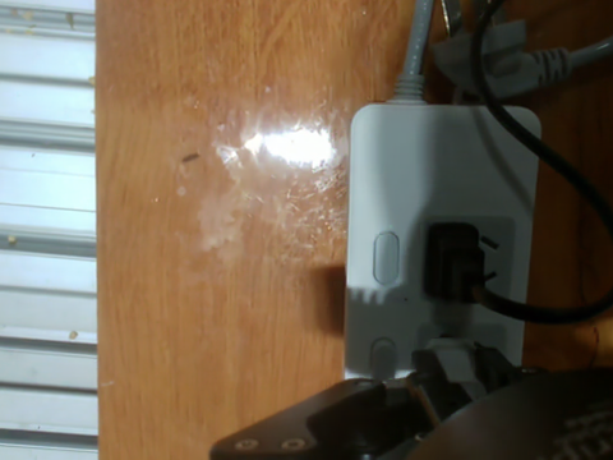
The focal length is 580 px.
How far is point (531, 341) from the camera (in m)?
0.258
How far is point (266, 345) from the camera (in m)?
0.257
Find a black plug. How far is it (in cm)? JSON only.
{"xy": [455, 254], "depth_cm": 20.4}
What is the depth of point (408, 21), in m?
0.232
